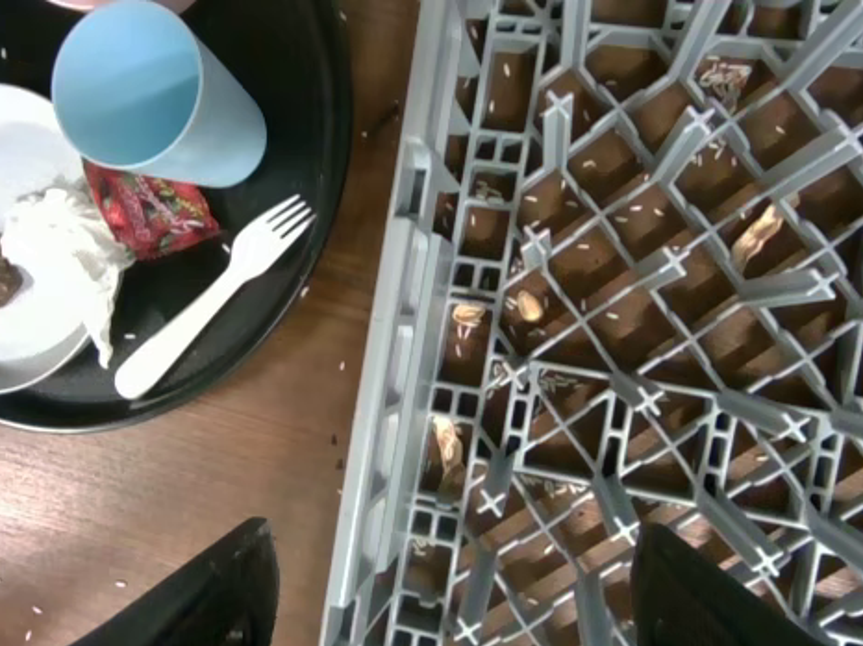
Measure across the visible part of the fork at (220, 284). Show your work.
Real span ≈ 16.1 cm
Edge pixels: (116, 390), (302, 202)
Apparent span = √((302 - 116)² + (390 - 202)²) = 264 px
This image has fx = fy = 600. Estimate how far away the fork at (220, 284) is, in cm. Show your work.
Depth = focal length × real span / apparent span = 600 × 16.1 / 264 = 36.6 cm
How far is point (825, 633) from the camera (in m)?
0.289
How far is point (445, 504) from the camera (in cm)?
32.1
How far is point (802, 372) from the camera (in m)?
0.294
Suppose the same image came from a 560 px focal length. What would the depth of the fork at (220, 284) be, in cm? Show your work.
Depth = focal length × real span / apparent span = 560 × 16.1 / 264 = 34.2 cm
